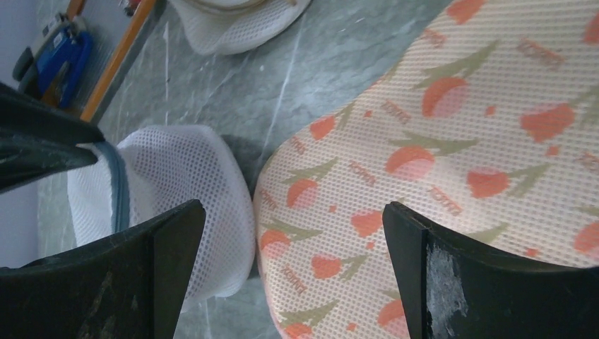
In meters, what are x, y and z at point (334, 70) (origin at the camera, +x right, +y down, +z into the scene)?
(0.024, -0.080, 0.252)

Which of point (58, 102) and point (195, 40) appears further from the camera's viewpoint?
point (58, 102)

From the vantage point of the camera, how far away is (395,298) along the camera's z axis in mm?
197

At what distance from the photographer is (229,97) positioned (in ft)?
1.059

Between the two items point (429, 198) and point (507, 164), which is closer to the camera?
point (507, 164)

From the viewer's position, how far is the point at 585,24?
0.144 metres

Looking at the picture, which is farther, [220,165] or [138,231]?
[220,165]

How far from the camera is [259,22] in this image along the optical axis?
10.70 inches

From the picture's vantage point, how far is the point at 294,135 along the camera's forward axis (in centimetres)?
24.3

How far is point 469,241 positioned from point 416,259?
0.020 m

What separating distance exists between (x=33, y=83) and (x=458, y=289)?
25.41 inches

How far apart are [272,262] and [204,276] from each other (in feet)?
0.165

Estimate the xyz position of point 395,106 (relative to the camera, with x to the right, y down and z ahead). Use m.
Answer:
(0.059, -0.040, 0.199)

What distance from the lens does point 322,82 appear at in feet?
0.848

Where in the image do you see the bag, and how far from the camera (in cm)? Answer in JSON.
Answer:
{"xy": [176, 177], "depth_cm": 24.1}

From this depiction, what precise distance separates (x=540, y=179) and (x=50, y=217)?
0.813 m

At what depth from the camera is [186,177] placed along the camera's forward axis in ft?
0.788

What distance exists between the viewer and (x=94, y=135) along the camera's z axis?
228 millimetres
